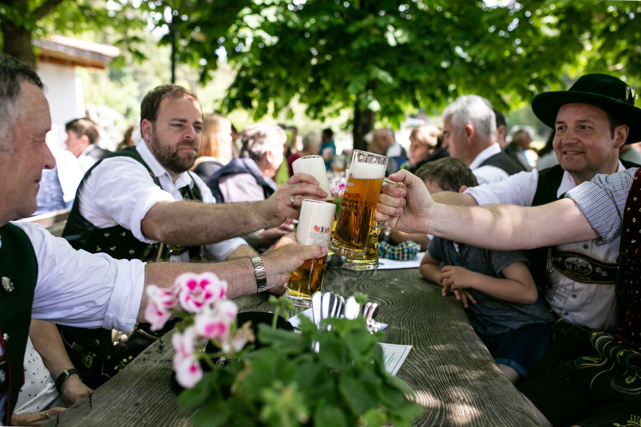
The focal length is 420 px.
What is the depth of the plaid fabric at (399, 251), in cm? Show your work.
Endpoints: (378, 250), (420, 250)
Physical size ≈ 30.2 cm
Apparent size = 420 − 378 = 42 px
Distance = focal length × physical size ÷ apparent size = 420 × 30.2 ÷ 42 = 302.0 cm
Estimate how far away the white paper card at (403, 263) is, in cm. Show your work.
Endpoints: (378, 264), (422, 258)
Physical size ≈ 29.7 cm
Apparent size = √((422 − 378)² + (264 − 258)²) = 44 px
Distance = focal length × physical size ÷ apparent size = 420 × 29.7 ÷ 44 = 283.5 cm
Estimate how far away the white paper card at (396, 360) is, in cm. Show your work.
Endpoints: (394, 344), (394, 375)
Physical size ≈ 10.9 cm
Apparent size = 375 − 344 = 31 px
Distance = focal length × physical size ÷ apparent size = 420 × 10.9 ÷ 31 = 147.7 cm
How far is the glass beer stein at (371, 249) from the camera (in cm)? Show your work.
Endpoints: (373, 233), (373, 269)
Physical size ≈ 15.0 cm
Apparent size = 269 − 233 = 36 px
Distance = focal length × physical size ÷ apparent size = 420 × 15.0 ÷ 36 = 175.0 cm
